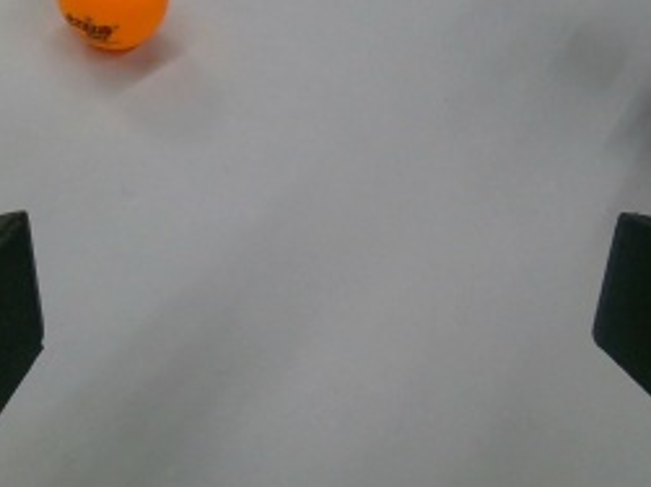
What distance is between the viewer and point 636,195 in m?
0.25

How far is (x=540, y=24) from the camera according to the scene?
0.948 feet

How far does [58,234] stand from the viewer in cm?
16.6

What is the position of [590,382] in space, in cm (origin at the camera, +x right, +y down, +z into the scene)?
(8.5, 4.5, 19.6)

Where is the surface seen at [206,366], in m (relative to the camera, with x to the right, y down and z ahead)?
(-0.035, 0.035, 0.161)

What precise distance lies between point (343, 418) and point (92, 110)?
0.13m

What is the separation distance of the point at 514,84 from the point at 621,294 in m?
0.19

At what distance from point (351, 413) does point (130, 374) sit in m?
0.06

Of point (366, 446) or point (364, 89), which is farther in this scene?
point (364, 89)

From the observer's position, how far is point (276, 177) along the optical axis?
0.654ft

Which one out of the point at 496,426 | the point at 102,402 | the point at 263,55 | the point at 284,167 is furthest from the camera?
the point at 263,55

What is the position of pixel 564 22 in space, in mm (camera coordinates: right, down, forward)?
(119, -112, 294)

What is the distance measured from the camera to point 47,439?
0.14 m

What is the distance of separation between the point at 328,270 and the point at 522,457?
8.0cm

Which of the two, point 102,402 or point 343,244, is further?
point 343,244

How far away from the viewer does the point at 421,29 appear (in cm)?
26.3

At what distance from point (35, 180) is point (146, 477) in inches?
3.90

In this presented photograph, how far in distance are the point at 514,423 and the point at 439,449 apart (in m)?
0.03

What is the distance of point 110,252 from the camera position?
6.62 inches

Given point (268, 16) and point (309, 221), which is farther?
point (268, 16)

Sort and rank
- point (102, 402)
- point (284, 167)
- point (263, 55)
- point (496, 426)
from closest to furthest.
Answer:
point (102, 402) → point (496, 426) → point (284, 167) → point (263, 55)

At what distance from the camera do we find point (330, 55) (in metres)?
0.24

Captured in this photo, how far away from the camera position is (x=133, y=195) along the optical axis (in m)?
0.18
